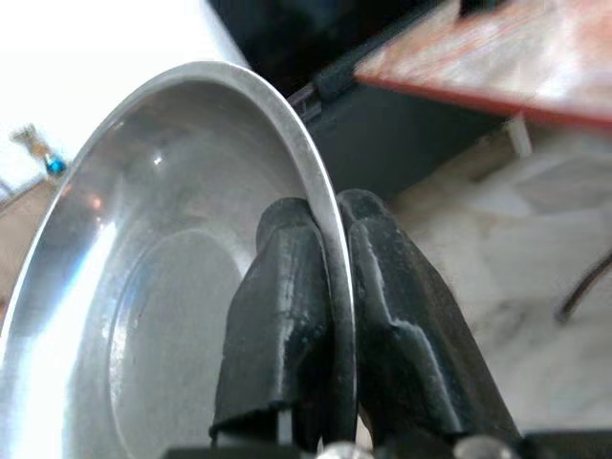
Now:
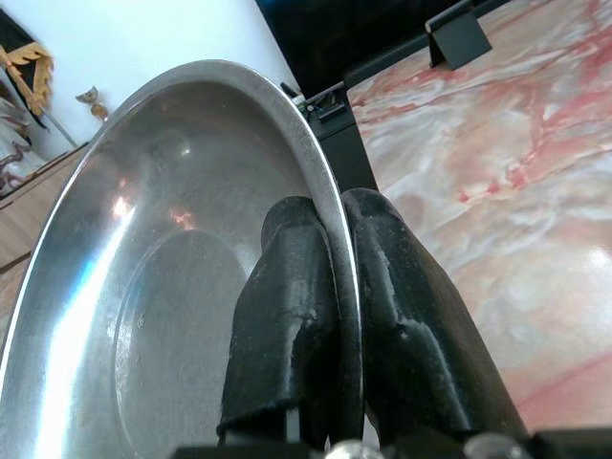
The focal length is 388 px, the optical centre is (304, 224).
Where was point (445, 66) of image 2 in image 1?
[487, 8]
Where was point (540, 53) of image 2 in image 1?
out of view
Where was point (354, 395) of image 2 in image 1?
on the gripper
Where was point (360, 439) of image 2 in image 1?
on the gripper
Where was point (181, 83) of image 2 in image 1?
moved
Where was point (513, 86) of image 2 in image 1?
out of view
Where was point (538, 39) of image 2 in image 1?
out of view
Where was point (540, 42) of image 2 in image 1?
out of view
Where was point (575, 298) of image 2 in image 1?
out of view
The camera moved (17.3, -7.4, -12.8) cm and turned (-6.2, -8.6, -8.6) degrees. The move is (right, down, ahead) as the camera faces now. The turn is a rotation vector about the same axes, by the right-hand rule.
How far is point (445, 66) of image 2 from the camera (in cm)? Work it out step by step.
Match in image 1: (487, 8)
Lens distortion: small
With the camera's turn undone = (487, 8) rotated by (6.2, 8.6, 8.6) degrees = (621, -36)
Disparity in x = 621 - 445 = 176 px
Pixels from centre = 621 - 304 = 317 px
Depth = (focal length · move right - pixels from centre · move ahead) / disparity = (388 · 17.3 - 317 · (-12.8)) / 176 = (6712.4 - (-4057.6)) / 176 = 10770 / 176 = 61.2 cm
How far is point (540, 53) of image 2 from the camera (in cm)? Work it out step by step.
Match in image 1: out of view, so can't triangulate
Depth by eye ≈ 46.2 cm
